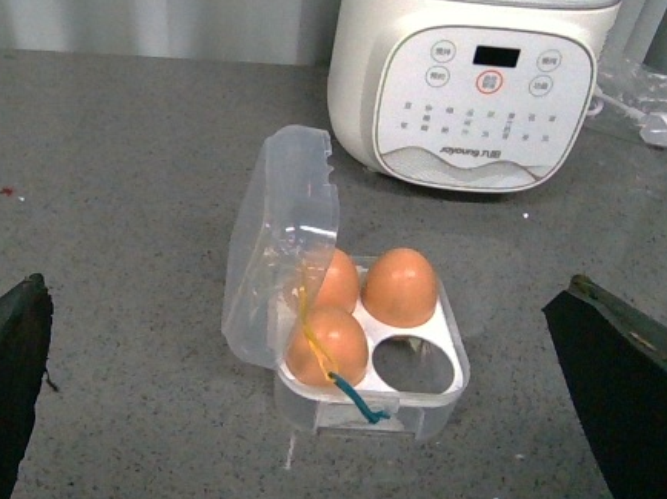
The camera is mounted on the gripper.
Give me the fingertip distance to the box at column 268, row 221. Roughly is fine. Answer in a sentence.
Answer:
The box at column 268, row 221 is located 14 cm from the end effector's fingertips.
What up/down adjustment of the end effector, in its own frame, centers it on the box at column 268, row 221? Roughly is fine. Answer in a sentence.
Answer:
In the gripper's own frame, the vertical correction needed to align with the box at column 268, row 221 is 7 cm down.
